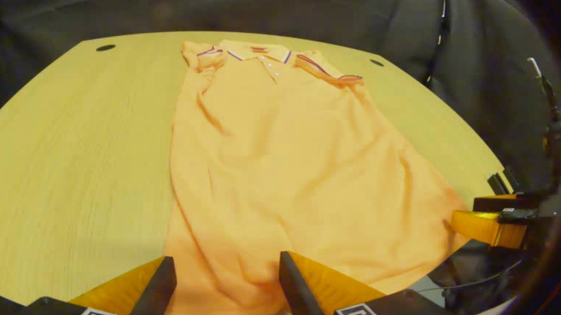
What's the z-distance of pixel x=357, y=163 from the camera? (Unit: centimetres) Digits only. 28.8
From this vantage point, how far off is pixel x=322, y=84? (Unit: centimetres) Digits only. 44.9
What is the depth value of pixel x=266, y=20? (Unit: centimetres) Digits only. 70.4
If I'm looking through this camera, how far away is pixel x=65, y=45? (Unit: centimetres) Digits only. 48.7
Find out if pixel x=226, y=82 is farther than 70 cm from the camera no
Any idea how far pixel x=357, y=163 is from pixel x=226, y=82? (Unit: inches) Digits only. 10.2
